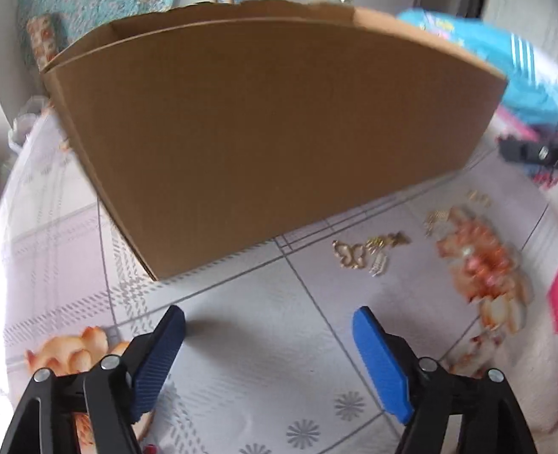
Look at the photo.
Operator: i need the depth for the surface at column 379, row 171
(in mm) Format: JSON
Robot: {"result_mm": 139}
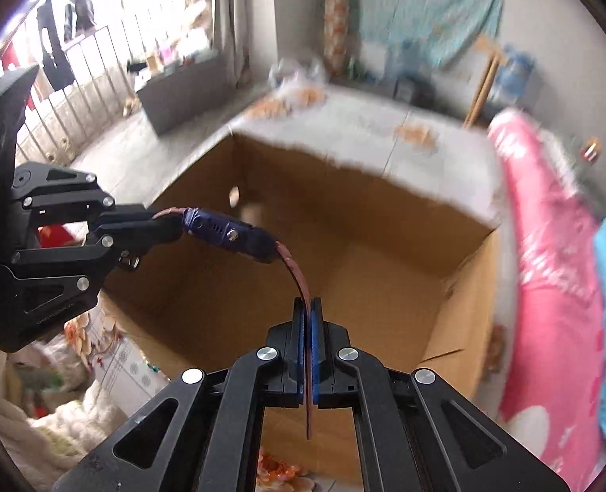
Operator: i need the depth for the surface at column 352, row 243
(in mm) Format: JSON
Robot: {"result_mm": 244}
